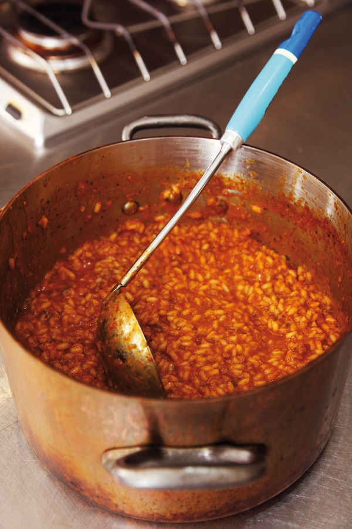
[request] How long is the pot handle at pixel column 186, row 466 physically in cm?
[reply] 9.5
[request] Which one is closer up, the ladle or the pot handle at pixel column 186, row 466?
[reply] pot handle
[request] Camera distance of the light blue handle grip in cm?
[reply] 66.1
